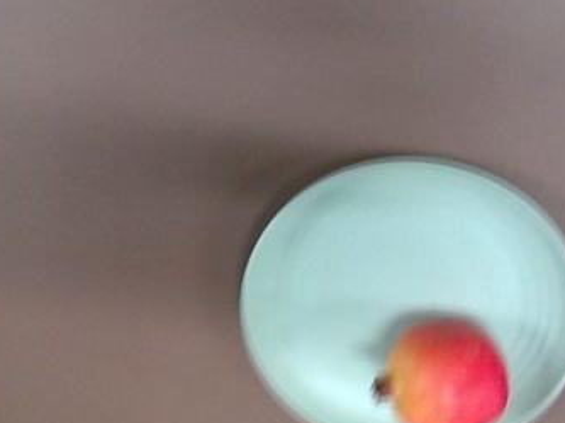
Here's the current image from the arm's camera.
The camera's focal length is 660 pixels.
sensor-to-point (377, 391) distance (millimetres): 415
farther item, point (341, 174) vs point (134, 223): point (134, 223)
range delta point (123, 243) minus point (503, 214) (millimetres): 85
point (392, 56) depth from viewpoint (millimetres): 393
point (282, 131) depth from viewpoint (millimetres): 425
